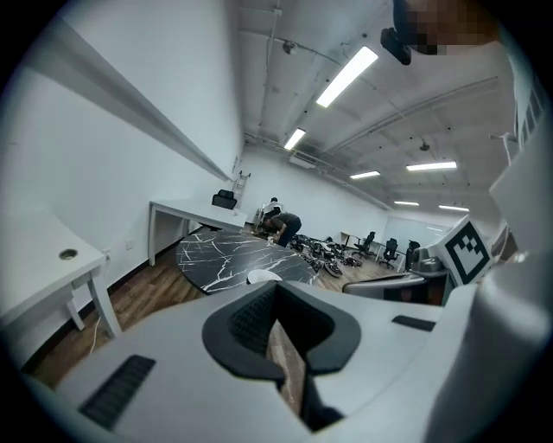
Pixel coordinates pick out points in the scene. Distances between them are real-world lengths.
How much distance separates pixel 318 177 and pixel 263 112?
10.775 feet

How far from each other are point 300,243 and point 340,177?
10.580 feet

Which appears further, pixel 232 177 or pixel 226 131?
pixel 232 177

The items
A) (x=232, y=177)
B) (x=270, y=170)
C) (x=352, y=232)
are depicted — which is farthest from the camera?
(x=352, y=232)

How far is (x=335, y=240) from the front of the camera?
5500 millimetres

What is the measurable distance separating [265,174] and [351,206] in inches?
159.10

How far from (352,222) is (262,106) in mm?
5675

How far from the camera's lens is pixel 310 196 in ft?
16.995

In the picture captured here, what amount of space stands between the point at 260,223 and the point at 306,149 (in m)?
3.328

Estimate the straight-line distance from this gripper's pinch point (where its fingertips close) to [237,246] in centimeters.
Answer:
75.8

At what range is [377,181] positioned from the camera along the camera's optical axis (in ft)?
16.843

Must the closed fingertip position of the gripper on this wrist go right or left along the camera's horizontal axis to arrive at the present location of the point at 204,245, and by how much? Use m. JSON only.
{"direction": "left", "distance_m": 0.408}

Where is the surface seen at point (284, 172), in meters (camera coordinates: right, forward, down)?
(0.332, 4.944, -1.766)

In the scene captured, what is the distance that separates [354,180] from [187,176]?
19.356ft

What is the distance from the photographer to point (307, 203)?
517.5cm

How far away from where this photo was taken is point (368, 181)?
5152 mm

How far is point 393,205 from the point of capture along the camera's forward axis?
17.614 feet

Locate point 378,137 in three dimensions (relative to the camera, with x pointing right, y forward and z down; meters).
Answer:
(2.781, 2.696, -2.205)

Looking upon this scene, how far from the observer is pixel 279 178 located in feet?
16.166

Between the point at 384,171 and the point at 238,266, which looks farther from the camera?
the point at 384,171

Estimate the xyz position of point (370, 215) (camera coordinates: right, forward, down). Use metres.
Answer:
(4.684, 5.701, -0.092)

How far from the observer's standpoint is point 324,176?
5.083 meters

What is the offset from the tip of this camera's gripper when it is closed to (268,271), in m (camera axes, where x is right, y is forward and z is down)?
(-0.046, 0.491, 0.204)

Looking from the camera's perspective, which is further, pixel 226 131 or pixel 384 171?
pixel 384 171

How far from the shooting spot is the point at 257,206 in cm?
486.6

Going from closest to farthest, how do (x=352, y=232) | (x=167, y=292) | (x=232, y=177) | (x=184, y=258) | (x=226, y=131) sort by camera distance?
(x=184, y=258)
(x=167, y=292)
(x=226, y=131)
(x=232, y=177)
(x=352, y=232)

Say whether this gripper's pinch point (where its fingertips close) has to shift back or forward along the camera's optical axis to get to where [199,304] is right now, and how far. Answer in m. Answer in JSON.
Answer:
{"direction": "back", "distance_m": 0.049}
